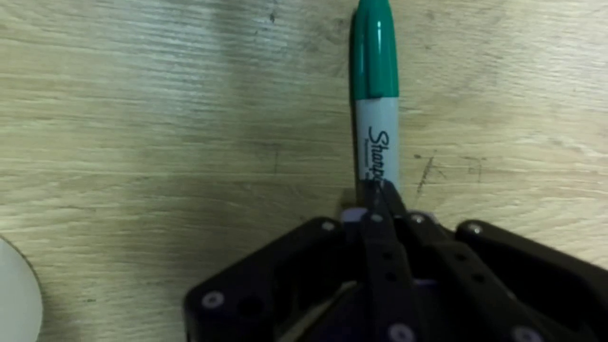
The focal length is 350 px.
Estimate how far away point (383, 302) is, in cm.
7.8
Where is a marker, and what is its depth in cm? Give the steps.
Pixel: (374, 51)
Edge pixels: (352, 95), (398, 93)
Size in the image = sqrt((398 - 352)**2 + (95 - 93)**2) = 46 px
Real size ~ 2.2 cm
Distance = focal length * real size / size in the image = 350 * 2.2 / 46 = 16.7 cm
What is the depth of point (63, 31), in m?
0.157
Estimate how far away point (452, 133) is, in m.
0.204
